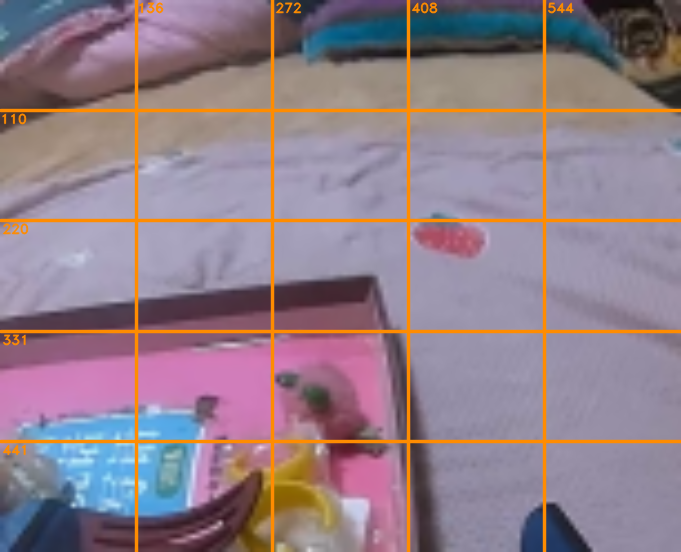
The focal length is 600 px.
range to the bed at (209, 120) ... 863mm.
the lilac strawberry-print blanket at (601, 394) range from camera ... 289mm.
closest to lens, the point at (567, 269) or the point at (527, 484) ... The point at (527, 484).
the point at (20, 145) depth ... 1013mm.
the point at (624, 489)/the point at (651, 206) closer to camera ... The point at (624, 489).
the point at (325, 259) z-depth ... 439mm.
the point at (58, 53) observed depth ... 1147mm.
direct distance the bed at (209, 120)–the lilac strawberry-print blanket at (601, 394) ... 723mm.
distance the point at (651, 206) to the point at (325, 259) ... 286mm.
